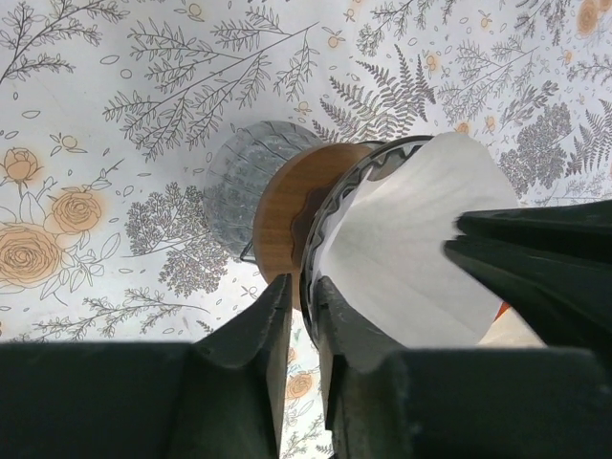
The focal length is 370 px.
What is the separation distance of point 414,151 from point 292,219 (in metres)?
0.08

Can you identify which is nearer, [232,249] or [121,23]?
[121,23]

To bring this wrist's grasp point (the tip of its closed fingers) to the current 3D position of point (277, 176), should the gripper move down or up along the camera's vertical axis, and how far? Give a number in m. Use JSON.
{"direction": "up", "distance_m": 0.048}

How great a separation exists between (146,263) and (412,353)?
267mm

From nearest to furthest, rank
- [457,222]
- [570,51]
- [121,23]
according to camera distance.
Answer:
[457,222], [121,23], [570,51]

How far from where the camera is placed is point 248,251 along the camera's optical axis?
0.30 metres

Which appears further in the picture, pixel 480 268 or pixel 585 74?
pixel 585 74

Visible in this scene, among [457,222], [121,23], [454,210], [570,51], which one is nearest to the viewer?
[457,222]

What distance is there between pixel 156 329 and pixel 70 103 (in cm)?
16.6

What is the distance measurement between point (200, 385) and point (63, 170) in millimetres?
246

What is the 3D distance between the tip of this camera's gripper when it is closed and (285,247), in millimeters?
49

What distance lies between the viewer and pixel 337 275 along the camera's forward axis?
0.20m

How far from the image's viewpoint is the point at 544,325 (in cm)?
11.4

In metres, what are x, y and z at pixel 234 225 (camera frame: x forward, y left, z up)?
(0.293, 0.057, 0.006)

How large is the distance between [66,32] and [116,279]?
0.16m

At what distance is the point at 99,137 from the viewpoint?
0.774 ft

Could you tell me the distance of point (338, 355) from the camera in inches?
2.71

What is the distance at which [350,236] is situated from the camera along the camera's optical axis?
207mm

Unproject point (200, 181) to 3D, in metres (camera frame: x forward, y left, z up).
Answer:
(0.273, 0.078, 0.038)

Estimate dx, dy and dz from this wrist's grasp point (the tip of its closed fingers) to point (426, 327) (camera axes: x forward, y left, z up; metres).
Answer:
(0.030, -0.059, -0.026)

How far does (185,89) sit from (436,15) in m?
0.24

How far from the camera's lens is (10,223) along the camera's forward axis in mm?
225

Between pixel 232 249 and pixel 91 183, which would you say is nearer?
pixel 91 183

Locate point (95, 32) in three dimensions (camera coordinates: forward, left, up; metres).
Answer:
(0.222, 0.128, 0.120)

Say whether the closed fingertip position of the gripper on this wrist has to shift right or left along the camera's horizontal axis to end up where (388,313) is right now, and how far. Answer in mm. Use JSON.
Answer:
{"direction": "right", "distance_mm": 42}

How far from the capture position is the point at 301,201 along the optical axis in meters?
0.19

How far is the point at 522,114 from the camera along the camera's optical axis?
42.4cm
